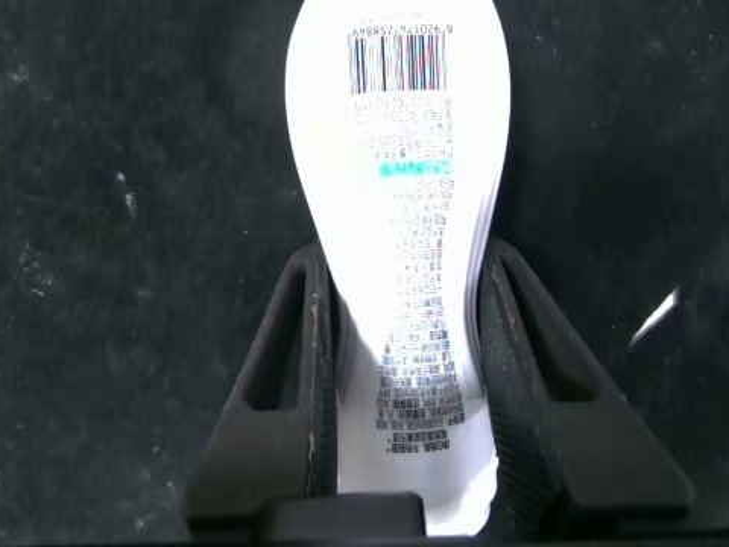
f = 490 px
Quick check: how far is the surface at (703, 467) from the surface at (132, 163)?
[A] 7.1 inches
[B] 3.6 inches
A
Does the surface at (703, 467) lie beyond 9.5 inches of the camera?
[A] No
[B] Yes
A
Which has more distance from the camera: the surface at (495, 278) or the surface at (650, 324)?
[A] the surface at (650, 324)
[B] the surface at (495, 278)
A
